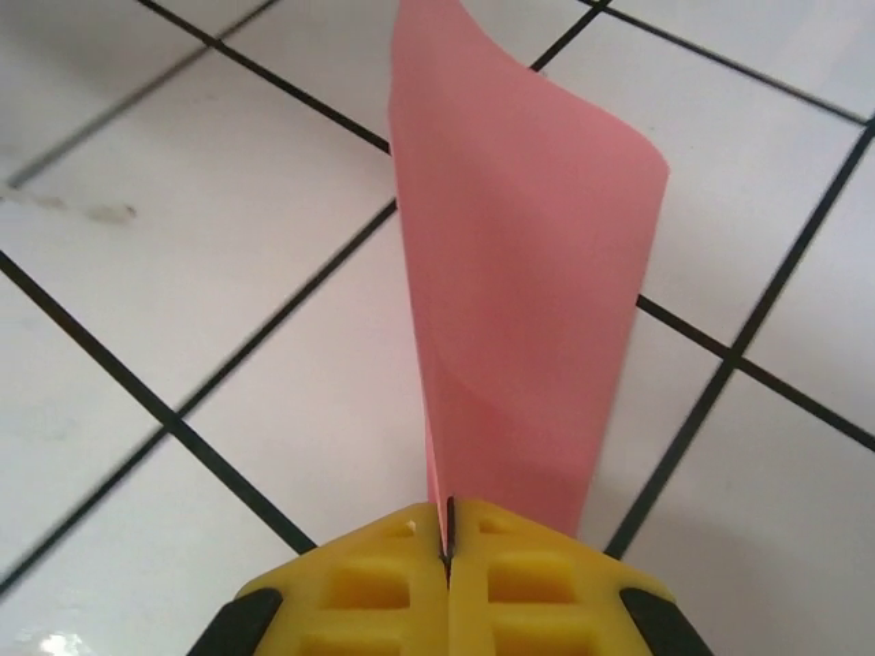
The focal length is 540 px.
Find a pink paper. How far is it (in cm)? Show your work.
Location: (529, 192)
Edges: (406, 262), (643, 273)
Span in pixels = √((643 - 406)² + (273 - 262)²) = 237 px
Real span ≈ 6.5 cm
Depth = focal length · real span / span in pixels = 540 · 6.5 / 237 = 14.8 cm
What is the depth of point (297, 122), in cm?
17.5
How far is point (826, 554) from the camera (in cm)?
11.7
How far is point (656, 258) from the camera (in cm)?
15.0
